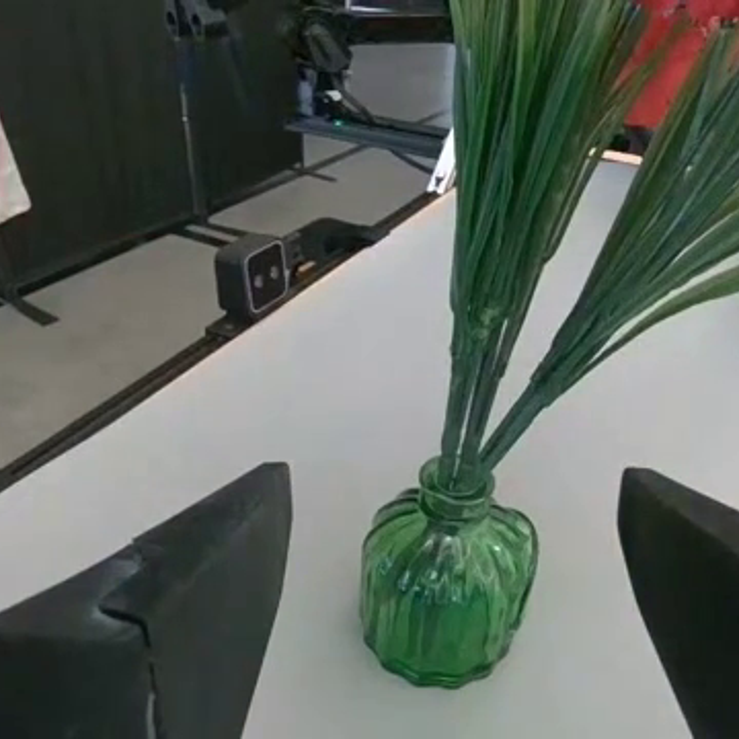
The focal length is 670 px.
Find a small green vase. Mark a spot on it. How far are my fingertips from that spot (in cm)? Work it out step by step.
Where the fingertips would meet: at (461, 485), depth ~ 10.9 cm
Small green vase: at (450, 551), depth ~ 22.8 cm
Forward = object depth - fingertip depth = 22.8 - 10.9 = 11.9 cm
Right of the fingertips ~ 0.8 cm
Down from the fingertips ~ 4.3 cm
Distance = sqrt(forward**2 + right**2 + down**2) = sqrt(11.9**2 + 0.8**2 + 4.3**2) = 12.7 cm
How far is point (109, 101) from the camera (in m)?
2.251
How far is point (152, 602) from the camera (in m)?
0.061
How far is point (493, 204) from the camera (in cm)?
18.2
